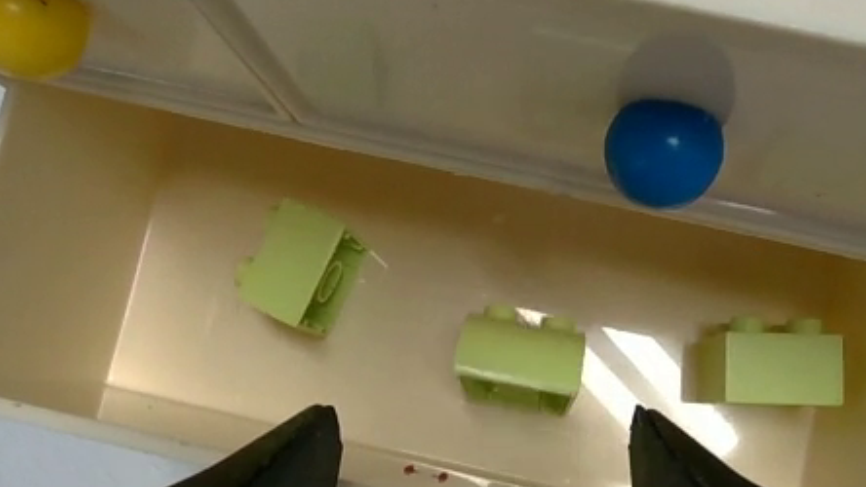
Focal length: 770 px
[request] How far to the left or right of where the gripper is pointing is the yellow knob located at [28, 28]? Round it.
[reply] 3 in left
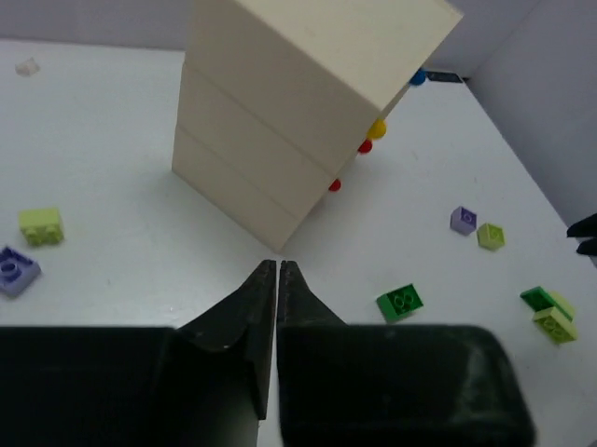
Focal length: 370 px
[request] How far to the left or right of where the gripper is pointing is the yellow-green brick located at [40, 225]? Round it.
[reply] 9 in left
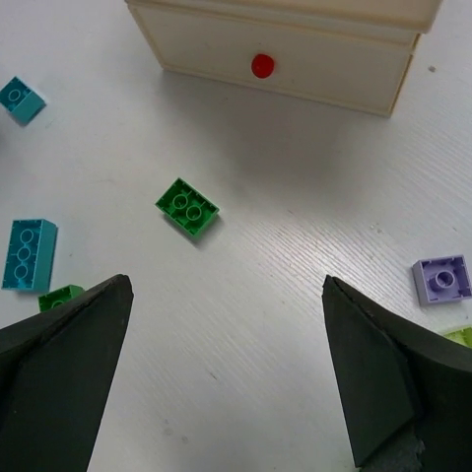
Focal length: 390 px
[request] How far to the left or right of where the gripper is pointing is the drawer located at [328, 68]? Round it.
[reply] 3 in right
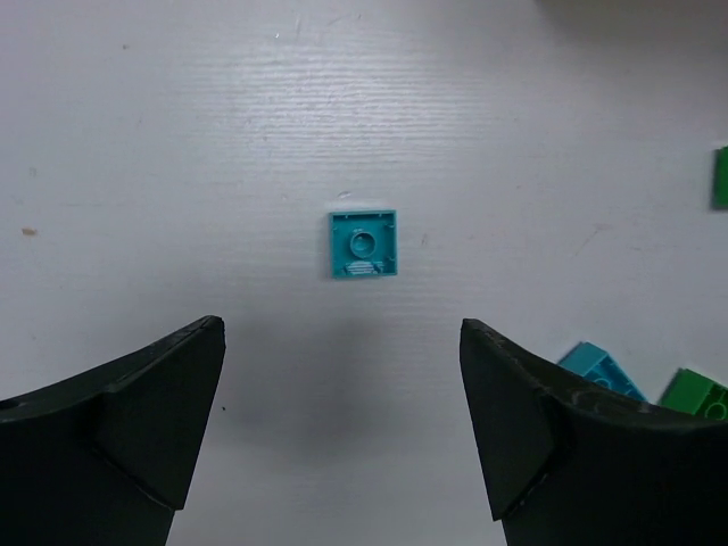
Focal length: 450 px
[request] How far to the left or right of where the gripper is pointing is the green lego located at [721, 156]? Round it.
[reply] 8 in right
